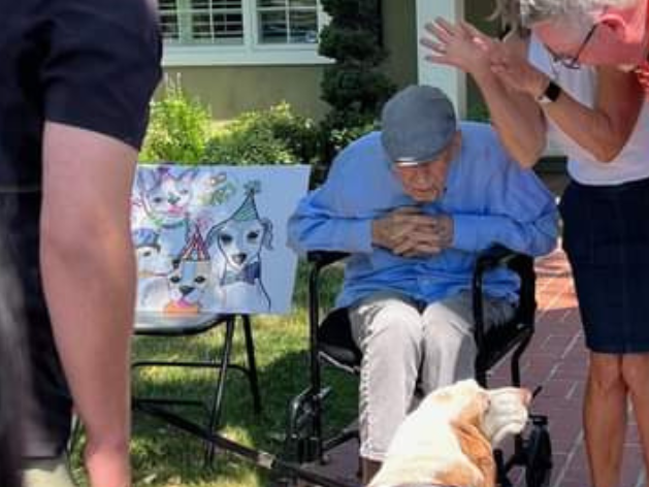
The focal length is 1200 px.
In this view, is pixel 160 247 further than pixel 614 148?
Yes

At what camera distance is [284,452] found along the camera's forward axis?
156 inches

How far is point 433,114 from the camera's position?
3.63 meters

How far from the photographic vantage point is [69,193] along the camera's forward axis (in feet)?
4.83

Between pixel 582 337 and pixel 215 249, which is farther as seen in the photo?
pixel 582 337

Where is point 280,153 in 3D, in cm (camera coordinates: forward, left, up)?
(922, 33, 68)

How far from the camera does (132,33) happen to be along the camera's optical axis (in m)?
1.49

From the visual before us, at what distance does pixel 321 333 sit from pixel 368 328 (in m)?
0.29

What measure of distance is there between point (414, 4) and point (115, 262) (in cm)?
901

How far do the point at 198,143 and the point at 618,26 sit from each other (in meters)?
6.70

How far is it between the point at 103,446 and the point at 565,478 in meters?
2.73

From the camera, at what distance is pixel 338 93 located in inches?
372

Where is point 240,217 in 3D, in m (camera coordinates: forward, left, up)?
(4.71, 0.32, 0.10)

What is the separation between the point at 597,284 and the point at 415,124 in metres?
0.77

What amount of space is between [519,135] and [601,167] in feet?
0.98

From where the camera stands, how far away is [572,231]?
130 inches

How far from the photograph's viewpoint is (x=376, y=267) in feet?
12.4

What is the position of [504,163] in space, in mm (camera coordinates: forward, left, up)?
(3720, -558, 249)

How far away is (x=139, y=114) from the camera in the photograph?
59.6 inches

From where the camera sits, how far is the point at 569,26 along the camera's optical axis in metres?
2.53

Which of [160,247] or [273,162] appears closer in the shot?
[160,247]

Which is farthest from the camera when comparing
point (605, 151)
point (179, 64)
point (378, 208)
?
point (179, 64)

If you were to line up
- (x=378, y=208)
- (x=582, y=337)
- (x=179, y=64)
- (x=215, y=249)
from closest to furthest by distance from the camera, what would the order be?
(x=378, y=208)
(x=215, y=249)
(x=582, y=337)
(x=179, y=64)
